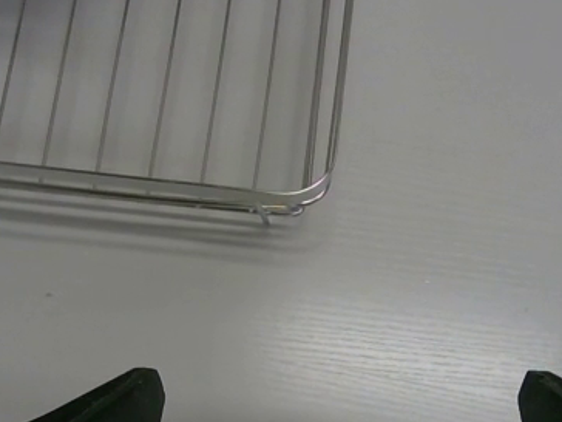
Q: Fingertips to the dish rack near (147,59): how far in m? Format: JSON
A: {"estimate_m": 0.309}
